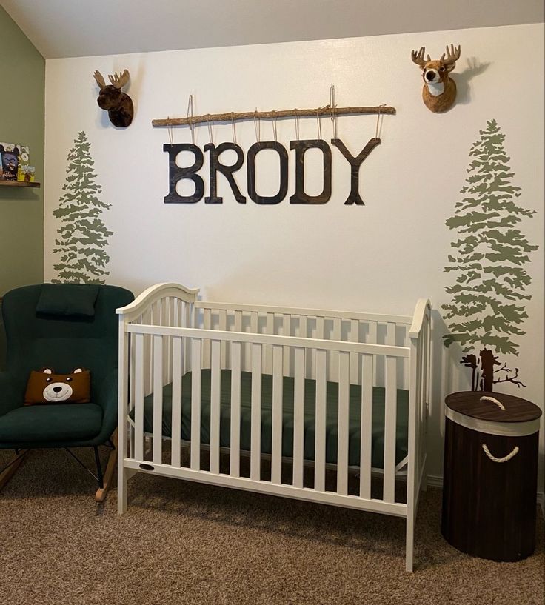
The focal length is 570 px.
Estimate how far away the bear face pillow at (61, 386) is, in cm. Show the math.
Edges: (25, 388), (91, 385)
True size ≈ 32.1 cm
Apparent size = √((91 − 25)² + (388 − 385)²) = 66 px
Depth = focal length × true size / apparent size = 570 × 32.1 / 66 = 277.2 cm
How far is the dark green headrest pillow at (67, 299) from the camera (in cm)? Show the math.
Edges: (38, 300), (95, 303)
True size ≈ 29.3 cm
Apparent size = √((95 − 38)² + (303 − 300)²) = 57 px
Depth = focal length × true size / apparent size = 570 × 29.3 / 57 = 293.0 cm
